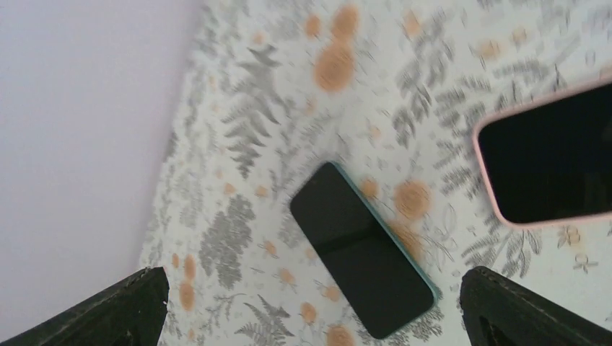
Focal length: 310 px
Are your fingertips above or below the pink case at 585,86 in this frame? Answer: The fingertips appear below the pink case at 585,86 in the frame.
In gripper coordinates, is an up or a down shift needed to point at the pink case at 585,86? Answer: Move up.
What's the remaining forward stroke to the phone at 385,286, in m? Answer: About 0.11 m, forward only.
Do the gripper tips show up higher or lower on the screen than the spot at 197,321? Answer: The gripper tips are higher in the camera image.
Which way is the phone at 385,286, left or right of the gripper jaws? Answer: The phone at 385,286? right.
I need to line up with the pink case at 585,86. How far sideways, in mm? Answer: Estimate: 158 mm to the right.
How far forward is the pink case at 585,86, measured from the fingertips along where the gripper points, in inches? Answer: 4 in from the fingertips.
